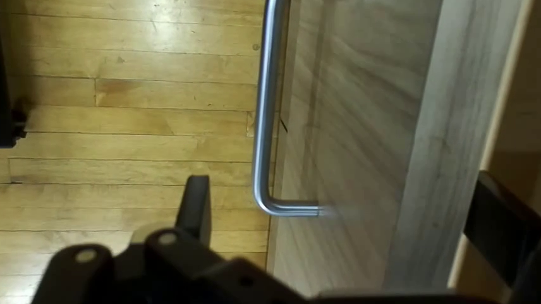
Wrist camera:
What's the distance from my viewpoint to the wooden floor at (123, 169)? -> 102.5 centimetres
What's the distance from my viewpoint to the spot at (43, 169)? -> 99.8 centimetres
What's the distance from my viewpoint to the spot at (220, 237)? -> 112.2 centimetres
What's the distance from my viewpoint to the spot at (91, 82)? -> 94.7 centimetres
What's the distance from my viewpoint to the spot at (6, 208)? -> 101.8 centimetres
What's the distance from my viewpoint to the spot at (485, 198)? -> 14.6 centimetres
